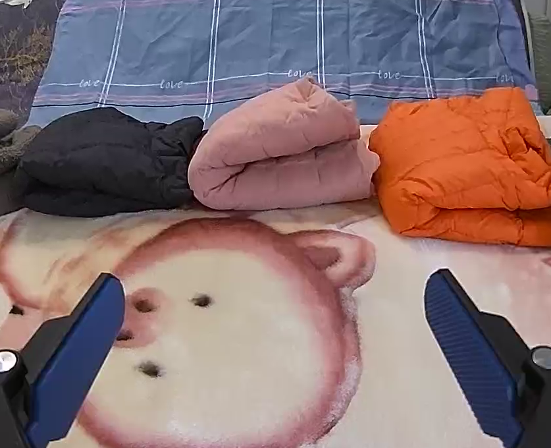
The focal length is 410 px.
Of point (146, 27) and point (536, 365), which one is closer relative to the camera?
point (536, 365)

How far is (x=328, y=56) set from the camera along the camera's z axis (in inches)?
39.65

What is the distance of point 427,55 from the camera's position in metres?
1.07

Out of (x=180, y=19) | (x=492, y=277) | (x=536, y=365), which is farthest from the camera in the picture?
(x=180, y=19)

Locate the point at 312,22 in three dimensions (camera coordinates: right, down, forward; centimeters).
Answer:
(9.9, -53.0, 97.6)

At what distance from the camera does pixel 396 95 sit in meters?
1.07

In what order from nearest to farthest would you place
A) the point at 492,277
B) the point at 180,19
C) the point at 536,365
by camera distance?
the point at 536,365 < the point at 492,277 < the point at 180,19

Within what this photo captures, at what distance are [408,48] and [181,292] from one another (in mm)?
1009

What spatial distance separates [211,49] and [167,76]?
0.14 meters

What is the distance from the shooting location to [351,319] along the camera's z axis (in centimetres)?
32.4

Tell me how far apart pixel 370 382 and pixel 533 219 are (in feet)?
0.82

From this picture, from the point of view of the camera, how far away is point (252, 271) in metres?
0.38

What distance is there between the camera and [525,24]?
3.488 ft

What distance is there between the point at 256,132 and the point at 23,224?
1.105 ft

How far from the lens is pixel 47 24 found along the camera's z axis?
3.349ft

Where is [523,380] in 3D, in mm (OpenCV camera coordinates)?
(57, 39, 77)

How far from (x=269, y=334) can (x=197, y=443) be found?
0.11 m

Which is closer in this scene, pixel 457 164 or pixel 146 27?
pixel 457 164

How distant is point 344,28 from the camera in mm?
995

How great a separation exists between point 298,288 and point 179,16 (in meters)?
0.92

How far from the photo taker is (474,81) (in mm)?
1070

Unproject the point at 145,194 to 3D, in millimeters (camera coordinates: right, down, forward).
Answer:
(-156, -33, 470)

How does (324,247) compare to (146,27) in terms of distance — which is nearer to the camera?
(324,247)
